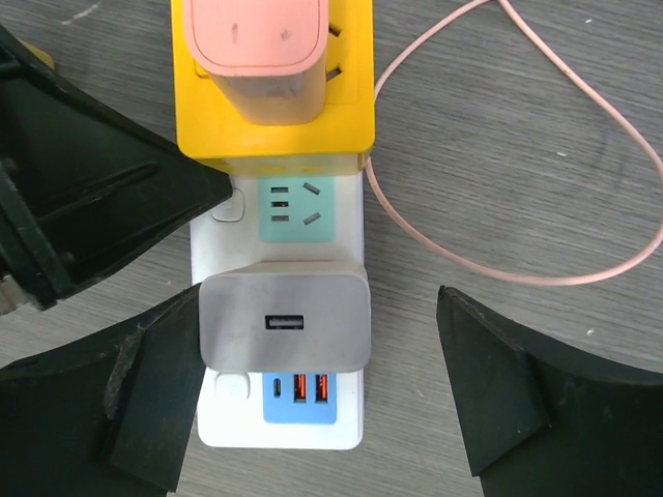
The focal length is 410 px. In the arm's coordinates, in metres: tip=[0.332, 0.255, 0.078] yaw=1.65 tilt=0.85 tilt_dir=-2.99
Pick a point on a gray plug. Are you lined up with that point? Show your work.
Gray plug: pixel (286, 337)
Going straight down, the gripper lands at: (325, 296)
Error right in the image ≈ -0.010 m
Error up in the image ≈ -0.008 m
Image right, in the arm's axes = (cos(yaw), sin(yaw)) = (cos(1.65), sin(1.65)) = (-0.079, 0.997)
Image up, in the arm's axes = (-sin(yaw), cos(yaw)) = (-0.997, -0.079)
Move = error right × image right + error up × image up = -0.010 × (-0.079, 0.997) + (-0.008) × (-0.997, -0.079) = (0.009, -0.009) m
New position = tip + move = (0.332, 0.255) + (0.009, -0.009) = (0.341, 0.246) m
Distance to move = √(0.009² + (-0.009)²) = 0.013 m
Lined up (within 0.02 m)? 0.013 < 0.02, so yes
